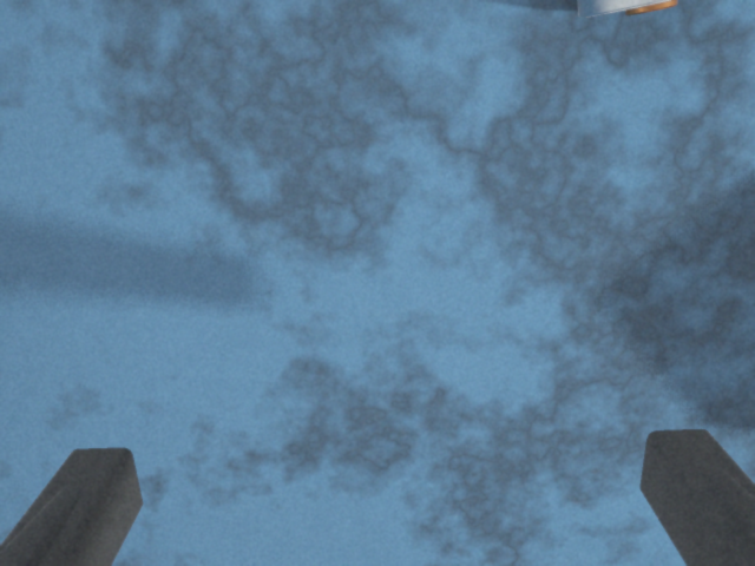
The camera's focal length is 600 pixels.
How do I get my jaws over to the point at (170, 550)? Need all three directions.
Move the gripper 2.4 inches to the left, 2.7 inches down and 2.1 inches forward.
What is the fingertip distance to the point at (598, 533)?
4.2 inches away.
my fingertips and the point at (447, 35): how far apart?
The point at (447, 35) is 3.5 inches away.
